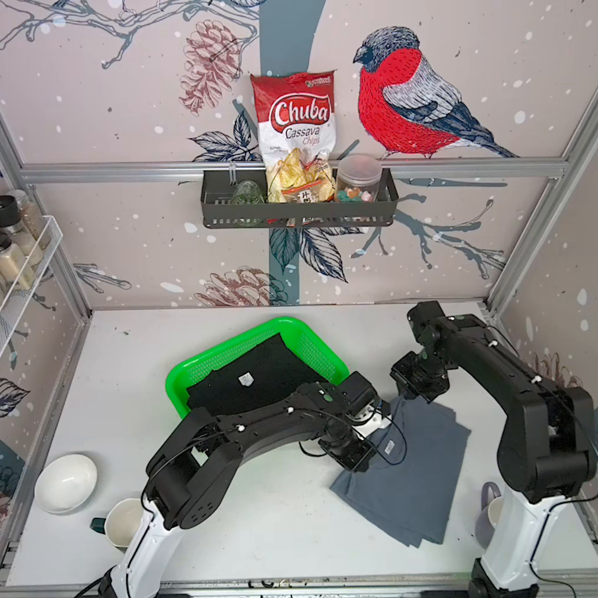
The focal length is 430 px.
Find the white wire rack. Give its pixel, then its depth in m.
(29, 268), 0.824 m
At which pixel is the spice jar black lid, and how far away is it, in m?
(5, 209), 0.799 m
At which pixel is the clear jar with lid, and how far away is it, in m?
(360, 175), 0.829 m
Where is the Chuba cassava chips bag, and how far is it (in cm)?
(298, 125), 80.7 cm
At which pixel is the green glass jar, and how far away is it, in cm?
(248, 190), 91.3 cm
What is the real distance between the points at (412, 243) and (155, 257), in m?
0.690
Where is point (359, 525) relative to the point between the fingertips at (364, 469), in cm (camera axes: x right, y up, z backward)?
-1.5, -10.4, 2.1
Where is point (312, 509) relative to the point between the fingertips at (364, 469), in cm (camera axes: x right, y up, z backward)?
-10.4, -8.0, 0.1
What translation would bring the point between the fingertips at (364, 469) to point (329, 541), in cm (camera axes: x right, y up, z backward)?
-7.6, -12.8, 4.0
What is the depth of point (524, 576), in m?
0.623
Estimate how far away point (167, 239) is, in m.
1.123
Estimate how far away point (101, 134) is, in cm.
90.0
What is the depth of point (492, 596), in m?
0.651
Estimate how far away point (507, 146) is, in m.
0.942
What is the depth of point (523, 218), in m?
1.091
